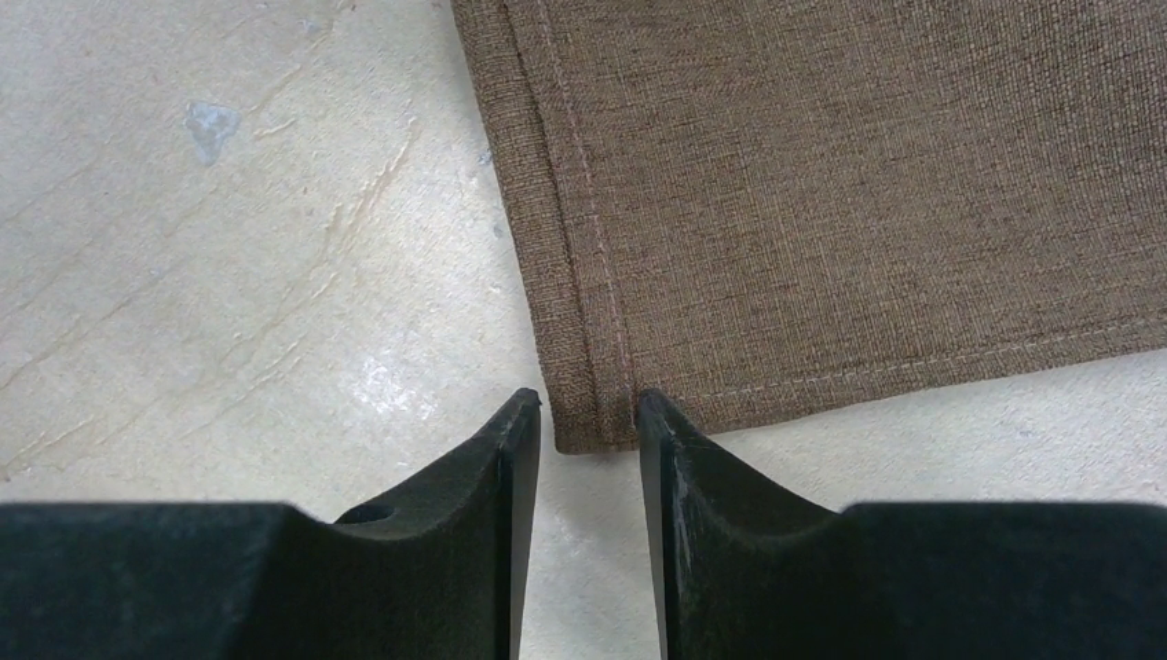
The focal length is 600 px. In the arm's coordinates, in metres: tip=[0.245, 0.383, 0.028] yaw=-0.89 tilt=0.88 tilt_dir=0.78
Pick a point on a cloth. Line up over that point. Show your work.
Cloth: pixel (837, 189)
Where the gripper would land: (590, 399)
Error right in the picture ≈ 0.063 m
Error up in the picture ≈ 0.054 m
Picture right, in the arm's axes = (cos(yaw), sin(yaw)) = (cos(-0.89), sin(-0.89)) = (0.629, -0.777)
Picture up, in the arm's axes = (-sin(yaw), cos(yaw)) = (0.777, 0.629)
Move = error right × picture right + error up × picture up = 0.063 × (0.629, -0.777) + 0.054 × (0.777, 0.629) = (0.082, -0.015) m
Goal = tip + move = (0.245, 0.383) + (0.082, -0.015) = (0.327, 0.368) m
Distance to move = √(0.082² + (-0.015)²) = 0.083 m
Lined up before moving (within 0.02 m)? 0.083 ≥ 0.02, so no
